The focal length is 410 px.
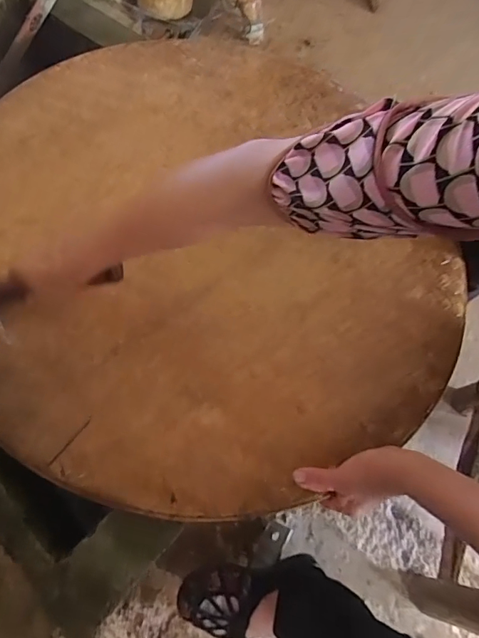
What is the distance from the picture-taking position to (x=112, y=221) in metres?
0.580

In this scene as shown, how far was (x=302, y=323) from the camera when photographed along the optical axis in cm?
58.0

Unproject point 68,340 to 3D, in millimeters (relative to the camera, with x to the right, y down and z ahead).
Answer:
(-223, 26, 490)

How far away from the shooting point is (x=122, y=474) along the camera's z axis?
0.449m

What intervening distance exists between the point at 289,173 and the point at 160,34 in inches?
39.74

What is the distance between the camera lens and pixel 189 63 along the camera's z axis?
2.284 ft

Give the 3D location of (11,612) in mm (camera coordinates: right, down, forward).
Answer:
(-197, 247, 330)

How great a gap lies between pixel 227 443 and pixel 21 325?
11.27 inches

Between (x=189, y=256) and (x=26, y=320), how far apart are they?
0.780ft

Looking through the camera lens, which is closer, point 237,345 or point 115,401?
point 115,401

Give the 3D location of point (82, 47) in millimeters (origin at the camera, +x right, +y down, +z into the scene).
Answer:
(-339, -586, 777)

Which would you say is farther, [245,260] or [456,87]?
[456,87]

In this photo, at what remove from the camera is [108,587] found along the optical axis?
0.434 m

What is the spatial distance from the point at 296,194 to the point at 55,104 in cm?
55.7

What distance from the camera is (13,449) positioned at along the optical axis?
1.396ft

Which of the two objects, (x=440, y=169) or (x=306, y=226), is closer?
(x=440, y=169)

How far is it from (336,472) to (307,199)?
318mm

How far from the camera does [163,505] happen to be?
0.450 meters

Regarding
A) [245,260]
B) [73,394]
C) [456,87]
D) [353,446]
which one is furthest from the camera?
[456,87]

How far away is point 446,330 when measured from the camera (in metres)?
0.629

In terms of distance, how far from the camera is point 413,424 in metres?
0.561

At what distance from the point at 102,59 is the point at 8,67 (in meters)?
0.270

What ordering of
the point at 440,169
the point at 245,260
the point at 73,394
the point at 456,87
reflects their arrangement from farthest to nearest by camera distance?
1. the point at 456,87
2. the point at 245,260
3. the point at 73,394
4. the point at 440,169
